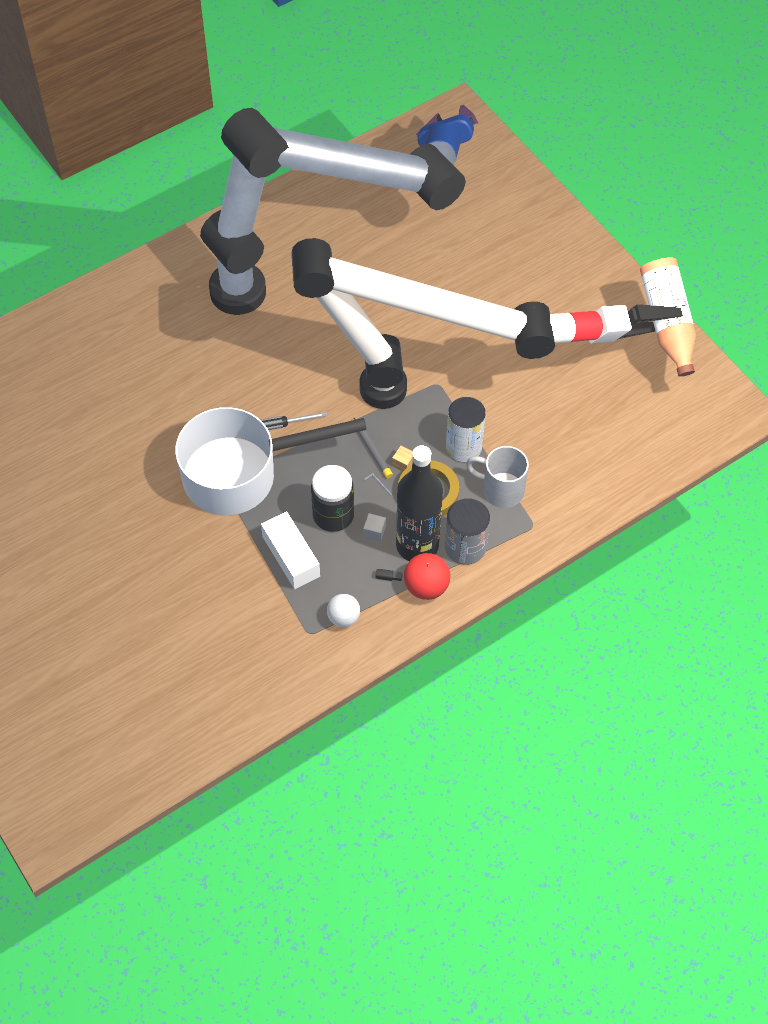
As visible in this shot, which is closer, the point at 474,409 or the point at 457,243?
the point at 474,409

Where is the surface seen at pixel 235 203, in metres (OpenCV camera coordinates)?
(-0.265, -0.550, 2.893)

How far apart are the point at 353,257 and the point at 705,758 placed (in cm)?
138.1

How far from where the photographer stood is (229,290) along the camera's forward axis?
307.9 cm

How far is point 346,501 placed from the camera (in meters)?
2.790

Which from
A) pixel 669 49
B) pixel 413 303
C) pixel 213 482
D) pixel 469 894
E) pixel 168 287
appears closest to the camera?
pixel 413 303

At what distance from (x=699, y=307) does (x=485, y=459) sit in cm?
160.3

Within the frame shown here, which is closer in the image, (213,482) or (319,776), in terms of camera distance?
(213,482)

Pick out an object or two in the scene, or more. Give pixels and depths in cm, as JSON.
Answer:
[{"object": "block", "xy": [402, 458], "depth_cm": 291.1}, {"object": "marker", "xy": [375, 453], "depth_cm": 293.4}]

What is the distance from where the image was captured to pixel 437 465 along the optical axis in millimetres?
2911

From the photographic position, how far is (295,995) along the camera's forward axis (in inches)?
132.25

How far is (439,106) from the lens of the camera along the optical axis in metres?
3.380

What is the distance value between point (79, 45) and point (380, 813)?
2.076 meters

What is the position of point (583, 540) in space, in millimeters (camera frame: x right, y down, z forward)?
(353, 50, 2866)

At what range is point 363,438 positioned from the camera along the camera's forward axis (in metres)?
2.954

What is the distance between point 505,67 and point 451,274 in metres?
1.738

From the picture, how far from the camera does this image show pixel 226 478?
9.575 ft

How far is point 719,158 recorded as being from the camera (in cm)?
450.9
